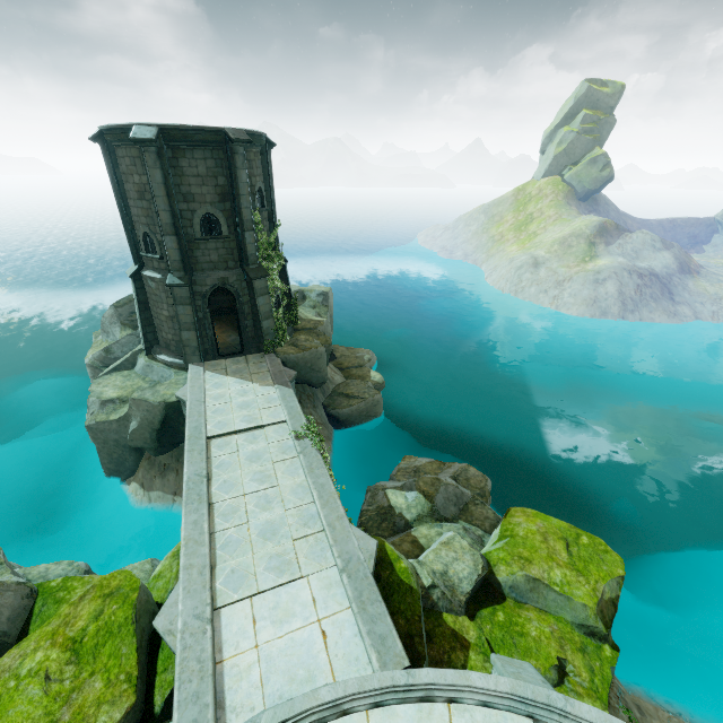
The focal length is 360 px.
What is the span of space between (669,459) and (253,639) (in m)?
33.3

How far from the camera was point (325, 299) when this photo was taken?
27.1m

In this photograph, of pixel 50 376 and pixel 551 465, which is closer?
pixel 551 465

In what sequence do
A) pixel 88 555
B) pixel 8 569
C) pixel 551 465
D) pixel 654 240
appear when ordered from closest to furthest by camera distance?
pixel 8 569
pixel 88 555
pixel 551 465
pixel 654 240

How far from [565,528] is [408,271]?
183ft

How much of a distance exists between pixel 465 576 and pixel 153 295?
17.4 metres

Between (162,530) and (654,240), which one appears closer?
(162,530)

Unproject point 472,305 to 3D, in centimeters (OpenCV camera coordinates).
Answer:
(1503, -756, 4884)

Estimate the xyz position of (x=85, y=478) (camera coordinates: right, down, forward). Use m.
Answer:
(-15.34, 6.49, 20.08)

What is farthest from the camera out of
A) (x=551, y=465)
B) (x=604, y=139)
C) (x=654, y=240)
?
(x=604, y=139)

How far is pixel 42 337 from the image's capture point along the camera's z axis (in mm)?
53094

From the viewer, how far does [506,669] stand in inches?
300

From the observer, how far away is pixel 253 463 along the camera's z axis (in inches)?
466

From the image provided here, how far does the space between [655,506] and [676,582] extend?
10.2 meters

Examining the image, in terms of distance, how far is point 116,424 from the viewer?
54.1 feet

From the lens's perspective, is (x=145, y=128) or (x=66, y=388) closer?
(x=145, y=128)

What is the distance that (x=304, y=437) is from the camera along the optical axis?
500 inches

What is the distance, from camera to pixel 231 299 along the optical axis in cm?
1747

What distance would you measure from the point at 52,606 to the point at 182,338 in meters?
10.9

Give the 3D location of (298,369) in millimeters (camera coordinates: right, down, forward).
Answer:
(-3211, 434, 18516)

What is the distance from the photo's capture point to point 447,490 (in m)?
14.8

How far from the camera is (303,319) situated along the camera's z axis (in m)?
22.5

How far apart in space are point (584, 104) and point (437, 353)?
48998 mm
